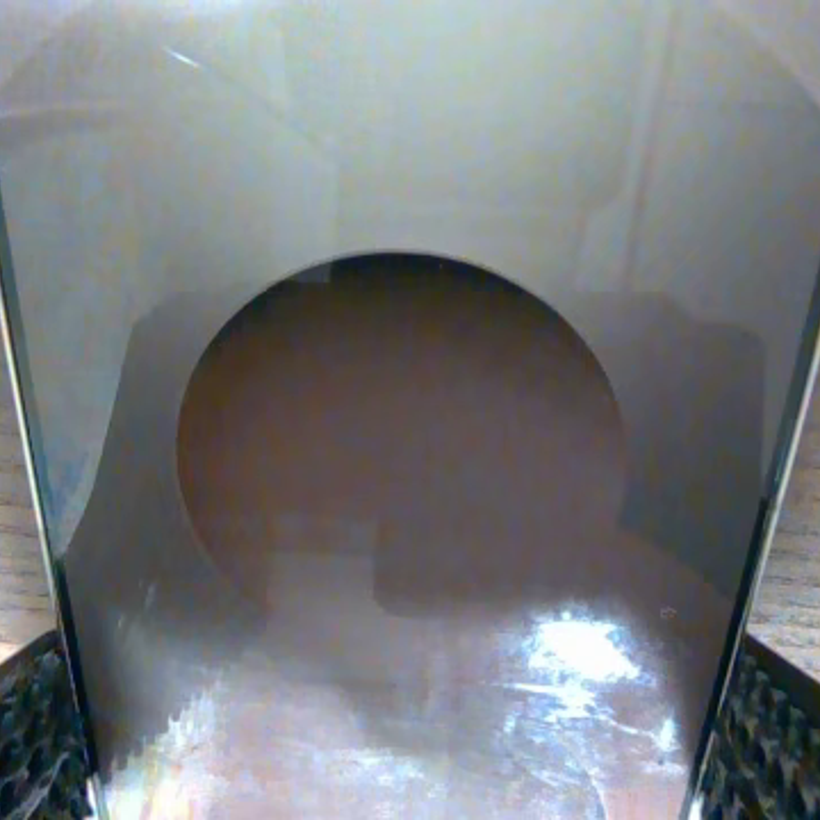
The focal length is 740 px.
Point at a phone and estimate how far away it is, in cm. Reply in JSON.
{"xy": [420, 242], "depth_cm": 6.9}
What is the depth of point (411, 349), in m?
0.073
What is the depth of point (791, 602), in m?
0.092
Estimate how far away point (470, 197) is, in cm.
6.8
